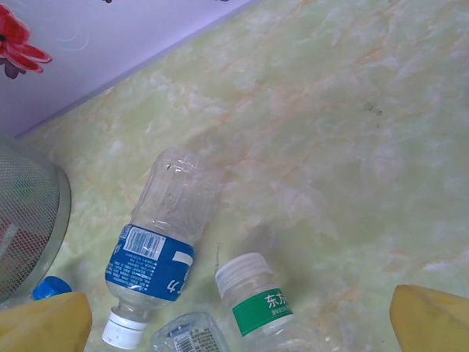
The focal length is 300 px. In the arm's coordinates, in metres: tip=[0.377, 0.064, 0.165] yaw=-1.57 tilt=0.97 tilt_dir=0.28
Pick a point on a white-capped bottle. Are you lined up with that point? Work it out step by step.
White-capped bottle: at (281, 344)
Where the gripper would land, going straight down: (321, 325)
Gap right in the image ~ -0.017 m
Gap up in the image ~ -0.011 m
Image right, in the arm's axes = (cos(yaw), sin(yaw)) = (cos(-1.57), sin(-1.57)) = (0.001, -1.000)
Image up, in the arm's axes = (-sin(yaw), cos(yaw)) = (1.000, 0.001)
Move = gap right * image right + gap up * image up = -0.017 * (0.001, -1.000) + (-0.011) * (1.000, 0.001) = (-0.011, 0.017) m
New position = tip + move = (0.377, 0.064) + (-0.011, 0.017) = (0.366, 0.081) m
Length of the move = sqrt((-0.011)**2 + 0.017**2) = 0.02025 m
Lined up (within 0.02 m)? 0.02025 >= 0.02, so no
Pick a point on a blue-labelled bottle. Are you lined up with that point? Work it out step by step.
Blue-labelled bottle: at (151, 260)
Where the gripper would land, going straight down: (321, 325)
Gap right in the image ~ -0.108 m
Gap up in the image ~ 0.047 m
Image right, in the arm's axes = (cos(yaw), sin(yaw)) = (cos(-1.57), sin(-1.57)) = (0.001, -1.000)
Image up, in the arm's axes = (-sin(yaw), cos(yaw)) = (1.000, 0.001)
Move = gap right * image right + gap up * image up = -0.108 * (0.001, -1.000) + 0.047 * (1.000, 0.001) = (0.047, 0.108) m
New position = tip + move = (0.377, 0.064) + (0.047, 0.108) = (0.424, 0.172) m
Length of the move = sqrt(0.047**2 + 0.108**2) = 0.118 m
Lined up (within 0.02 m)? 0.118 >= 0.02, so no
